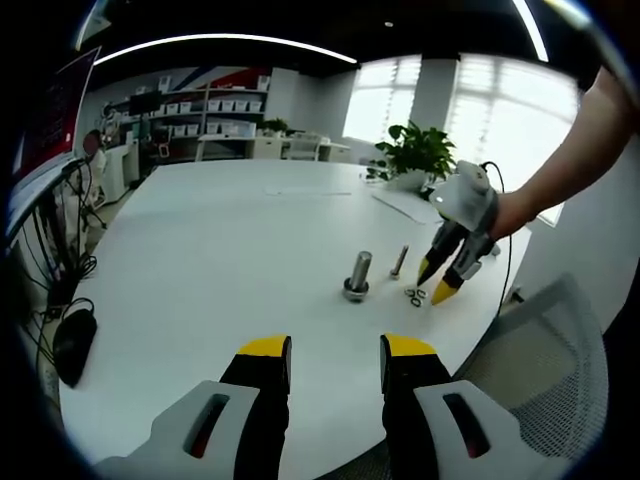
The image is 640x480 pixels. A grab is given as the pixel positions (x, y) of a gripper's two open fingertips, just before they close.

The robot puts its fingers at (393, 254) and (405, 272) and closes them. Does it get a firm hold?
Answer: Yes

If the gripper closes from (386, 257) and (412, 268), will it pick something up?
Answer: Yes

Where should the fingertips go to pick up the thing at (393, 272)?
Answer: [[395, 254], [406, 271]]

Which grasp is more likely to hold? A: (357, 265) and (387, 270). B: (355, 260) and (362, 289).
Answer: B

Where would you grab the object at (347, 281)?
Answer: [[342, 272], [376, 278]]

